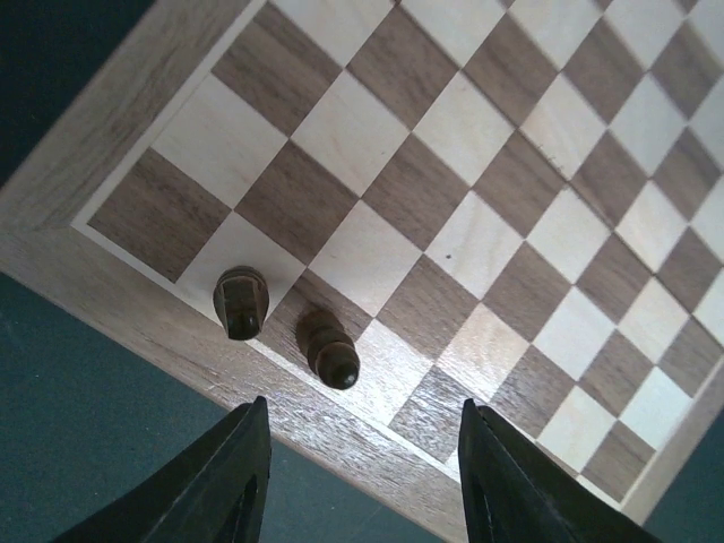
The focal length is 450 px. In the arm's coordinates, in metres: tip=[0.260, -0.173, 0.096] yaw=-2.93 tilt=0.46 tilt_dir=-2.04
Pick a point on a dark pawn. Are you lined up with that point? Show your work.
Dark pawn: pixel (328, 347)
Spot straight below the gripper: (341, 391)
Offset right in the picture ~ -0.001 m
Offset up in the picture ~ 0.009 m
Picture right, in the arm's axes = (cos(yaw), sin(yaw)) = (cos(-2.93), sin(-2.93)) = (-0.978, -0.210)
Picture up, in the arm's axes = (-sin(yaw), cos(yaw)) = (0.210, -0.978)
Move = offset right * picture right + offset up * picture up = -0.001 * (-0.978, -0.210) + 0.009 * (0.210, -0.978) = (0.003, -0.009) m
Goal = tip + move = (0.260, -0.173) + (0.003, -0.009) = (0.263, -0.182) m
Distance to move = sqrt(0.003**2 + (-0.009)**2) = 0.009 m
Lined up (within 0.02 m)? 0.009 < 0.02, so yes
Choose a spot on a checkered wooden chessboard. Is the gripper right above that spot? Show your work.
Checkered wooden chessboard: pixel (483, 178)
Spot straight below the gripper: (341, 391)
Offset right in the picture ~ 0.062 m
Offset up in the picture ~ 0.062 m
Picture right, in the arm's axes = (cos(yaw), sin(yaw)) = (cos(-2.93), sin(-2.93)) = (-0.978, -0.210)
Picture up, in the arm's axes = (-sin(yaw), cos(yaw)) = (0.210, -0.978)
Move = offset right * picture right + offset up * picture up = 0.062 * (-0.978, -0.210) + 0.062 * (0.210, -0.978) = (-0.048, -0.074) m
Goal = tip + move = (0.260, -0.173) + (-0.048, -0.074) = (0.212, -0.247) m
Distance to move = sqrt((-0.048)**2 + (-0.074)**2) = 0.088 m
Lined up (within 0.02 m)? 0.088 >= 0.02, so no
